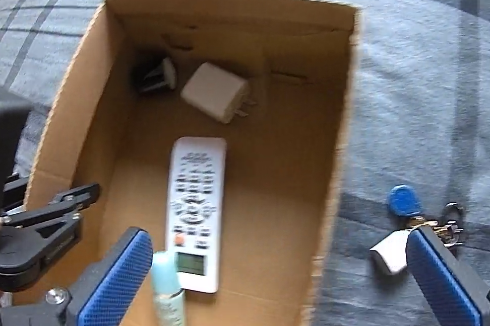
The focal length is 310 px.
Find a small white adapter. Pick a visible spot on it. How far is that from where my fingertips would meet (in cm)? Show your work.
Where the fingertips would meet: at (284, 225), depth ≈ 12.9 cm
Small white adapter: at (215, 92), depth ≈ 27.4 cm
Forward = object depth - fingertip depth = 27.4 - 12.9 = 14.5 cm
Right of the fingertips ≈ -6.1 cm
Down from the fingertips ≈ -8.0 cm
Distance = √(forward² + right² + down²) = √(14.5² + (-6.1)² + (-8.0)²) = 17.6 cm
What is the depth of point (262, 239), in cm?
25.7
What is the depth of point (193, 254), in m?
0.242
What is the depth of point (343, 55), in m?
0.239
